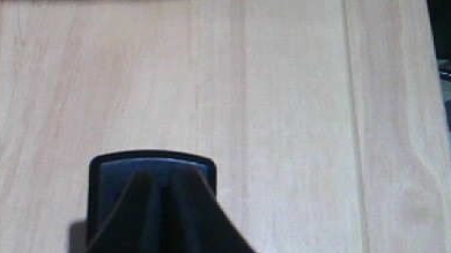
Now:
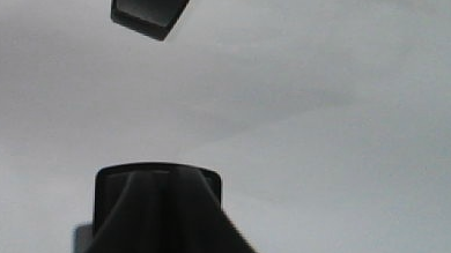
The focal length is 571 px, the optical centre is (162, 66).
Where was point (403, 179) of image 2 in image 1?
[404, 166]
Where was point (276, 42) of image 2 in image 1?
[275, 28]
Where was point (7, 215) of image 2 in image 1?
[2, 207]
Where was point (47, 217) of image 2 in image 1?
[43, 209]
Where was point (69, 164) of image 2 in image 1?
[65, 155]
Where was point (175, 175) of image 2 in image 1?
on the gripper
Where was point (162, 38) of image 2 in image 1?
moved
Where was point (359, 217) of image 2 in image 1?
[360, 205]
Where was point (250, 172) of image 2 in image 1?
[249, 161]
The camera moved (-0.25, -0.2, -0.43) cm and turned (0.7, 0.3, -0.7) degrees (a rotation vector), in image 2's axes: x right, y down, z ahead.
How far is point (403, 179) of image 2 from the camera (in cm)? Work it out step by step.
In image 1: (404, 166)
Lens distortion: small
Without the rotation = (404, 166) rotated by (-0.7, -0.3, 0.7) degrees = (400, 176)
Shift in x = 400 - 403 = -3 px, too small to triangulate
Estimated depth ~ 23.6 cm
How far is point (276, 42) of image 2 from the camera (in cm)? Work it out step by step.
In image 1: (275, 28)
Lens distortion: small
Without the rotation = (275, 28) rotated by (-0.7, -0.3, 0.7) degrees = (272, 36)
Shift in y = 36 - 42 = -6 px, too small to triangulate
Estimated depth ~ 25.7 cm
